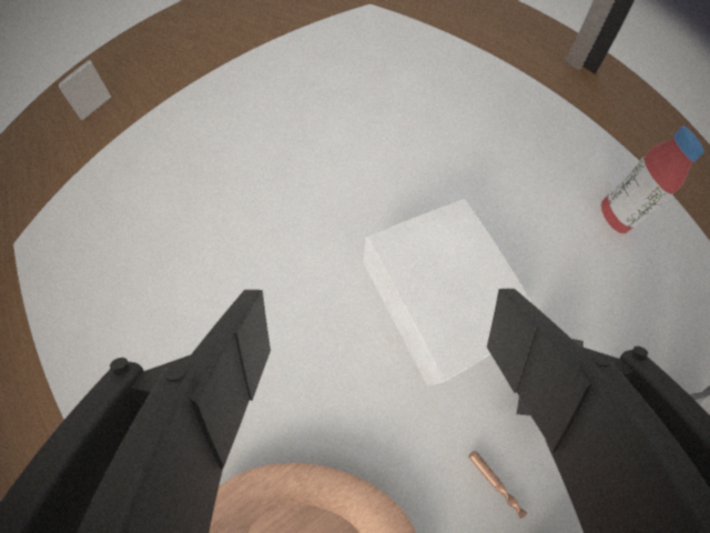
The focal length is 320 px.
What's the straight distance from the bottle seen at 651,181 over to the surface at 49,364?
578 millimetres
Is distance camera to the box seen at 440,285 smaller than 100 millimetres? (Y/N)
N
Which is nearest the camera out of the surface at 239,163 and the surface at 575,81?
the surface at 239,163
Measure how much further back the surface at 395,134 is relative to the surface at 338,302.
68 millimetres
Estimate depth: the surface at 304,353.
208 millimetres
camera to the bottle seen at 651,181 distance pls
191 millimetres
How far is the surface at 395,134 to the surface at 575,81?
2730 millimetres
